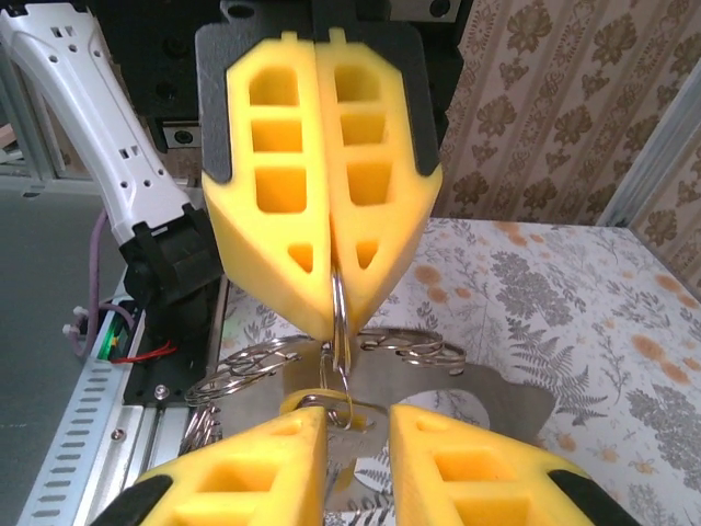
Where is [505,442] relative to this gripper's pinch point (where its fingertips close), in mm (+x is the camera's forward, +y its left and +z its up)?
(-21, -25, 5)

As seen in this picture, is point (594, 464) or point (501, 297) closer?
point (594, 464)

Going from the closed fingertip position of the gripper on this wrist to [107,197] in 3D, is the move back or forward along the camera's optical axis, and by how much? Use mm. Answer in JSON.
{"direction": "forward", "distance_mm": 279}

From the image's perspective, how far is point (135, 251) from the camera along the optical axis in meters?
0.37

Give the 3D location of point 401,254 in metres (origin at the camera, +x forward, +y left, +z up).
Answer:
(0.090, -0.010, 0.002)

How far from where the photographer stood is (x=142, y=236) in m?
0.36

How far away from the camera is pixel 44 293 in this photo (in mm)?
490

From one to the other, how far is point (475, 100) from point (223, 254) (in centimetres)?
67.1

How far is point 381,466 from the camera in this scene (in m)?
0.39

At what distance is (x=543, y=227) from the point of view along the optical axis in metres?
0.75

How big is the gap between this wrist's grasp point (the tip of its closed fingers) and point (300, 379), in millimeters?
21

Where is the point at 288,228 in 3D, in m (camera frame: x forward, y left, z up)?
(0.085, 0.013, 0.007)

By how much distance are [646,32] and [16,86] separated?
89.6cm

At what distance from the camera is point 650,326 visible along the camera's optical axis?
596 millimetres

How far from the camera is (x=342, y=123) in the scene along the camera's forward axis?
0.09m

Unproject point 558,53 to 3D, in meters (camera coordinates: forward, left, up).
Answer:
(0.641, -0.309, 0.317)

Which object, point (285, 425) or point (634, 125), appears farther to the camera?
point (634, 125)

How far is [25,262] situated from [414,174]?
59.9cm

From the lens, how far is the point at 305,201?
0.09 metres

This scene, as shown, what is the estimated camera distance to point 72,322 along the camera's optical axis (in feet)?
1.52

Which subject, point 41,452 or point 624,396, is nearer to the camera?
point 41,452

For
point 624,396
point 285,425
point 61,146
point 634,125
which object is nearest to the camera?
point 285,425

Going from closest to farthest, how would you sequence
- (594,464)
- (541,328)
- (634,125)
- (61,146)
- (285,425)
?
(285,425)
(594,464)
(541,328)
(61,146)
(634,125)

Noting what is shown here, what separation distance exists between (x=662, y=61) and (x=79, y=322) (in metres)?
0.90

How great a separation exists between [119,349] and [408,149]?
17.96 inches

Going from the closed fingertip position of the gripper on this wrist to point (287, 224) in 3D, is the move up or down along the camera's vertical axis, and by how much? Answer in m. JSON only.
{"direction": "up", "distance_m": 0.043}

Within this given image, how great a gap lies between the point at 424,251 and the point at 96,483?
48.4 cm
